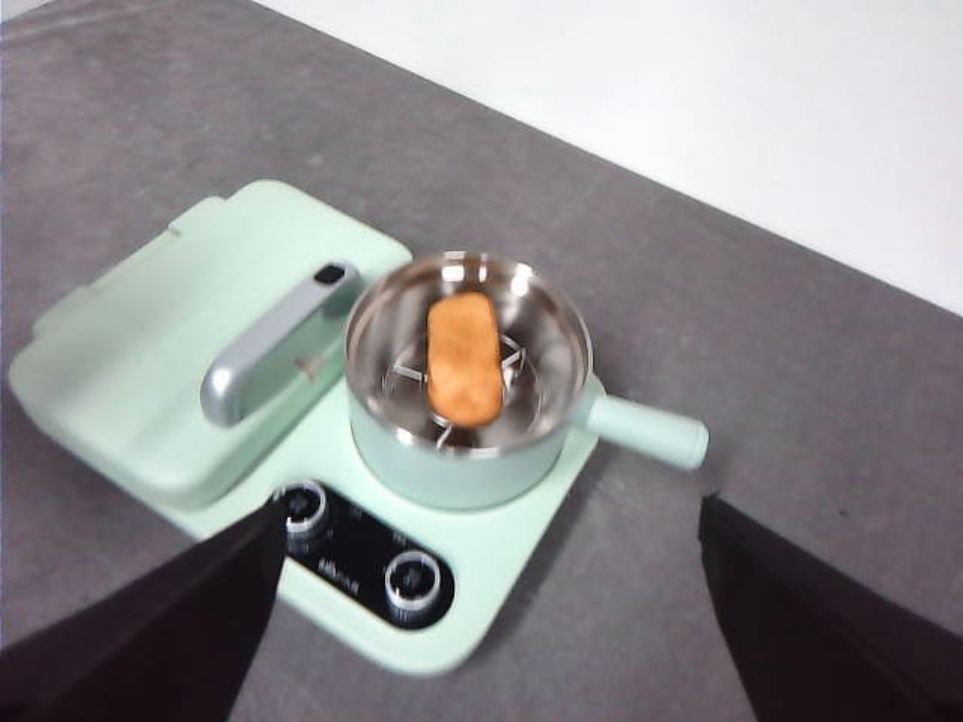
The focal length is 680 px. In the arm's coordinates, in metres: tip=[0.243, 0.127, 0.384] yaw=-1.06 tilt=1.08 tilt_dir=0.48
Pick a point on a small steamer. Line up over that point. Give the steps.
Small steamer: pixel (524, 358)
Going straight down, the gripper lands: below the image
Error right in the image ≈ 0.036 m
Error up in the image ≈ 0.253 m
Image right, in the arm's axes = (cos(yaw), sin(yaw)) = (cos(-1.06), sin(-1.06)) = (0.489, -0.872)
Image up, in the arm's axes = (-sin(yaw), cos(yaw)) = (0.872, 0.489)
Move = error right × image right + error up × image up = 0.036 × (0.489, -0.872) + 0.253 × (0.872, 0.489) = (0.238, 0.092) m
New position = tip + move = (0.243, 0.127) + (0.238, 0.092) = (0.481, 0.219) m
Distance to move = √(0.238² + 0.092²) = 0.255 m
Lined up before the move (within 0.02 m)? 0.255 ≥ 0.02, so no
